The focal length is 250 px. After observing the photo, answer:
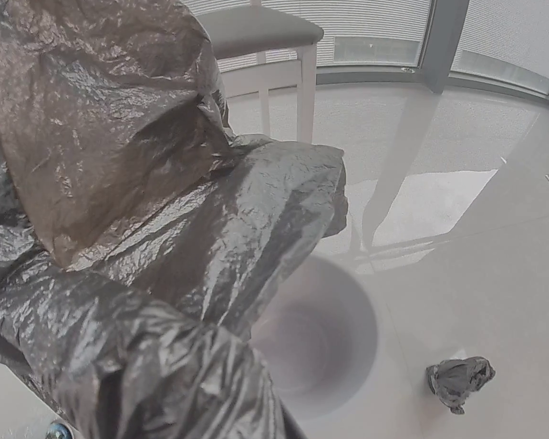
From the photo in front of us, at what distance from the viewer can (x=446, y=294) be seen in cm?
52.3

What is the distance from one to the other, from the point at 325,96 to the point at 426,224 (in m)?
0.725

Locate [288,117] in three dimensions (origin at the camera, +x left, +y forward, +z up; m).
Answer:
(-0.060, 0.964, 0.402)

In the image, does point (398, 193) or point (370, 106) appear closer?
point (398, 193)

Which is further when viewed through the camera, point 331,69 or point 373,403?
point 331,69

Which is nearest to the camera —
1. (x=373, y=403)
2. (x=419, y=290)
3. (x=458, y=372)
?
(x=458, y=372)

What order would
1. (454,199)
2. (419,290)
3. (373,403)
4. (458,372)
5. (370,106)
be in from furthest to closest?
(370,106) > (454,199) > (419,290) > (373,403) > (458,372)

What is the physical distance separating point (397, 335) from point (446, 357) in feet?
0.431

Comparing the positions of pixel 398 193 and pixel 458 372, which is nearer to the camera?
pixel 458 372

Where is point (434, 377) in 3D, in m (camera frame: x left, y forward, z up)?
(-0.310, 0.360, -0.279)

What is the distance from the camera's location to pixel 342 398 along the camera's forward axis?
24.0 cm

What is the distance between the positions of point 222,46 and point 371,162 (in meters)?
0.627

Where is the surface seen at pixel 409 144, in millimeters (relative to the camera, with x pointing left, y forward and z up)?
(-498, 858, 286)

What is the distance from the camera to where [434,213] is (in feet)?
2.194

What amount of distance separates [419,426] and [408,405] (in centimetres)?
5.4

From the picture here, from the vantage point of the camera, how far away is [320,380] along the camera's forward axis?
0.403 meters

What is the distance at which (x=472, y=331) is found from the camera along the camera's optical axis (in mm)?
464

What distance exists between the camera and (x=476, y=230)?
0.631 m

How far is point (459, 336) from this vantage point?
46.0cm

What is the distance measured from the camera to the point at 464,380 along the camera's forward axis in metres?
0.285

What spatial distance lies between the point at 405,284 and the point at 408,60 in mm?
1233

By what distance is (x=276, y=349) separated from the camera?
0.457 meters

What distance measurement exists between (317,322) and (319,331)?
0.065 feet
